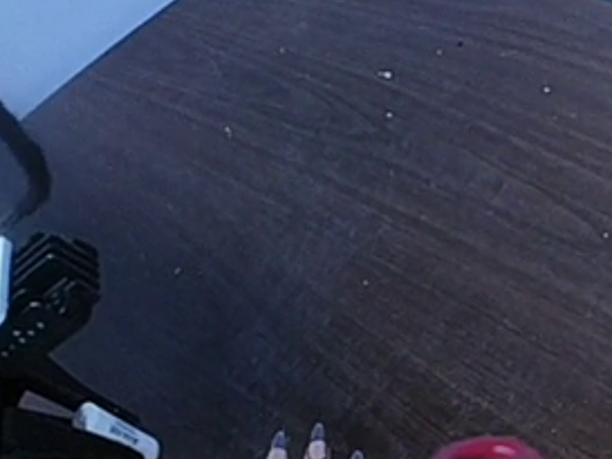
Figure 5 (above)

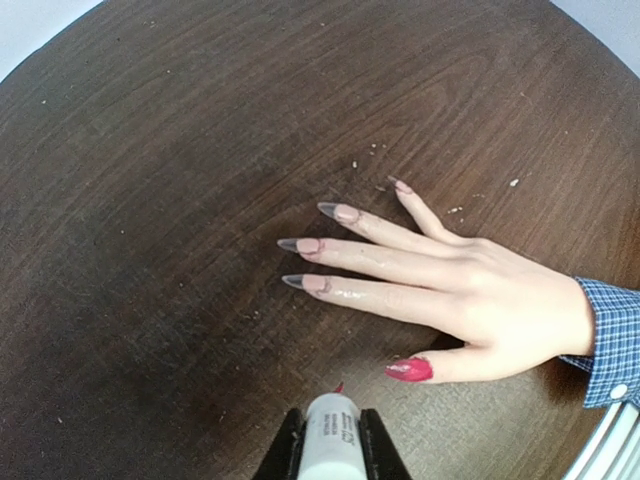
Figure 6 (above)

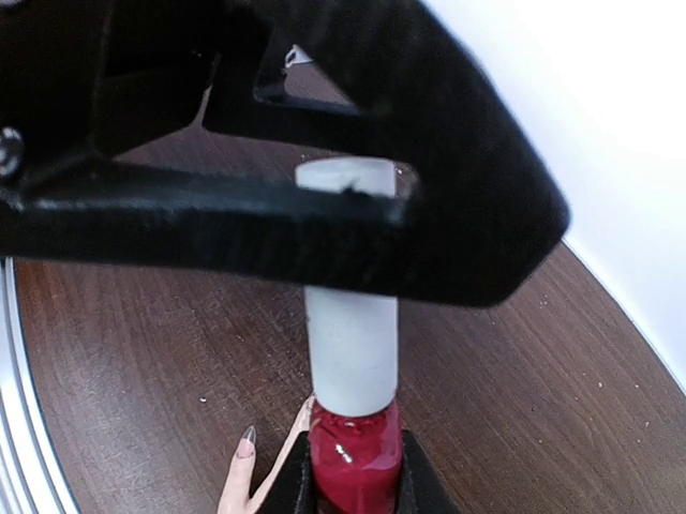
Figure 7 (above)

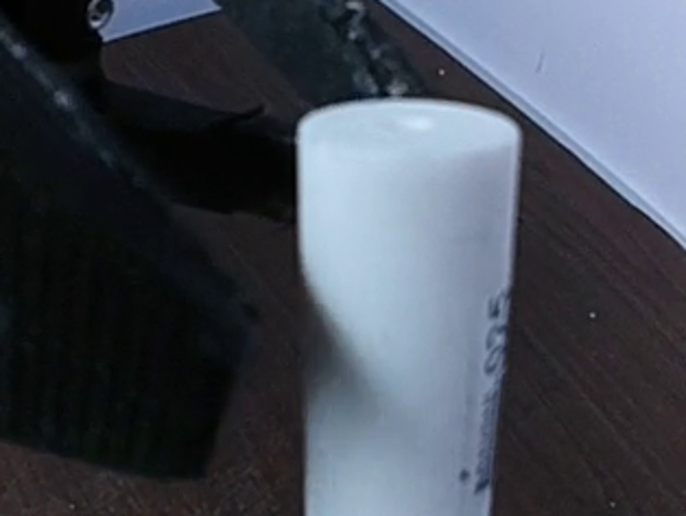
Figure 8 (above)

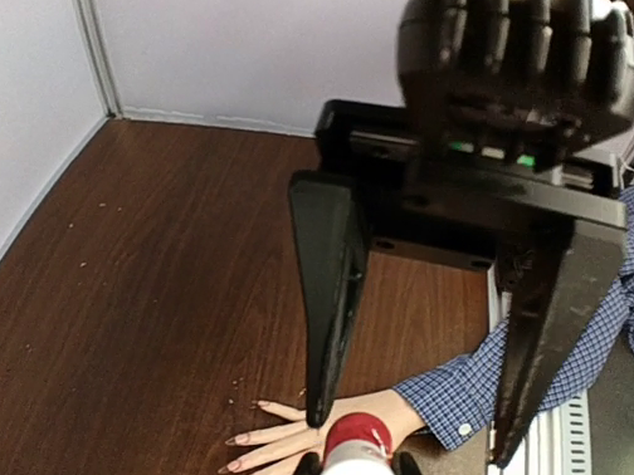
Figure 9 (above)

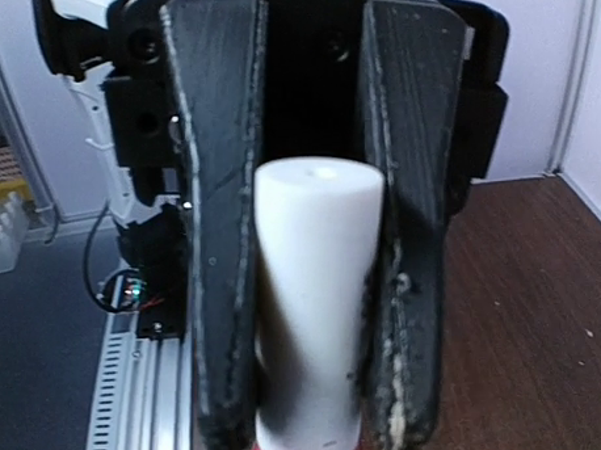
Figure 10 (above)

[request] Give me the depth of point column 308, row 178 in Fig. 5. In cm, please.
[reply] about 56.9 cm
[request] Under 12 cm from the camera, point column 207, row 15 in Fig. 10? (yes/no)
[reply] yes
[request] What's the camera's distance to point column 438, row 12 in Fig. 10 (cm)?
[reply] about 7.8 cm
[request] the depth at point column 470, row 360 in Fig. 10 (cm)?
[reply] about 49.7 cm
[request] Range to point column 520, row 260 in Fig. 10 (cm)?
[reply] about 62.1 cm
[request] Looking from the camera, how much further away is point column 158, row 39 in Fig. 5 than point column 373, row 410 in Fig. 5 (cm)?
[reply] about 39.9 cm
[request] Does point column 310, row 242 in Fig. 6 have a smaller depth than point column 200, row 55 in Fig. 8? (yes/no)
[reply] yes
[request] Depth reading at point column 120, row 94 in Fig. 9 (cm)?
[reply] about 77.1 cm
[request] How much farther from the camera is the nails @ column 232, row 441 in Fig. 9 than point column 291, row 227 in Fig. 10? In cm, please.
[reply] 30.7 cm
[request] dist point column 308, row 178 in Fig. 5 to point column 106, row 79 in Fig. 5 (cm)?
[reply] about 33.3 cm
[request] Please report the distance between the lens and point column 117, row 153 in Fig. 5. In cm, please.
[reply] about 68.4 cm
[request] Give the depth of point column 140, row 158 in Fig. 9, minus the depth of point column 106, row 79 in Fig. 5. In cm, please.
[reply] -12.0 cm
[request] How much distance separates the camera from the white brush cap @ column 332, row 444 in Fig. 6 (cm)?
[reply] about 7.0 cm
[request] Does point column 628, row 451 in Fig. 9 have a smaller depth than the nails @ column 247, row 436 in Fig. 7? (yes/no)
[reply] no
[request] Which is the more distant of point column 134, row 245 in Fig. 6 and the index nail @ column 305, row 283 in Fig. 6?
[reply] point column 134, row 245 in Fig. 6
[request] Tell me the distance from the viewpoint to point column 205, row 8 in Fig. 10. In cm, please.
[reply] about 7.4 cm
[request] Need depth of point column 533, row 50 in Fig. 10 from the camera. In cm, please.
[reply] about 68.5 cm
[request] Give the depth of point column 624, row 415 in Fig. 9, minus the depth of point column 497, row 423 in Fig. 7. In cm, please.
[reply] 5.9 cm
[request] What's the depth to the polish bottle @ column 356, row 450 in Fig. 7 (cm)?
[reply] about 6.2 cm
